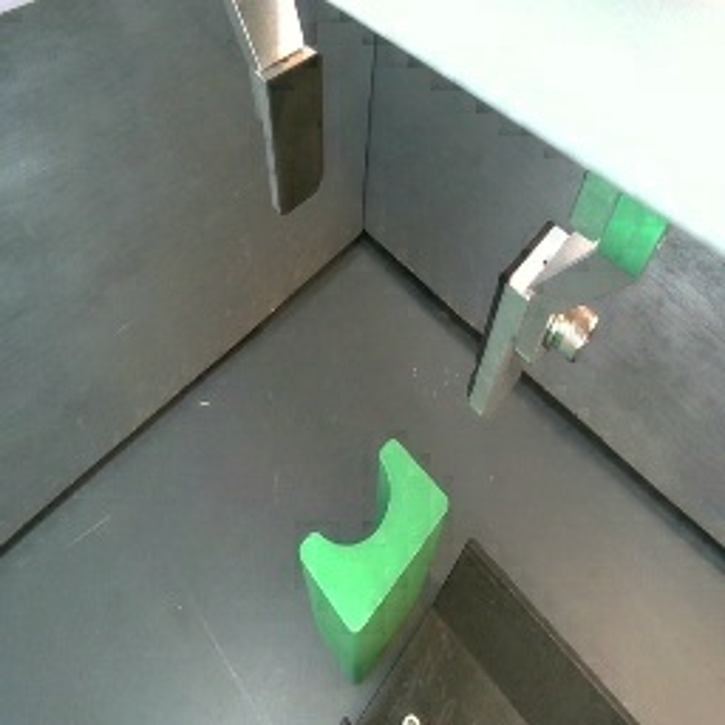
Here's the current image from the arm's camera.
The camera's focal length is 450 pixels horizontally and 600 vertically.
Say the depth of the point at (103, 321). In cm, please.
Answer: 30.3
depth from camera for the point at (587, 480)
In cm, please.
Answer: 30.6
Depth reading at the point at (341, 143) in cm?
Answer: 39.2
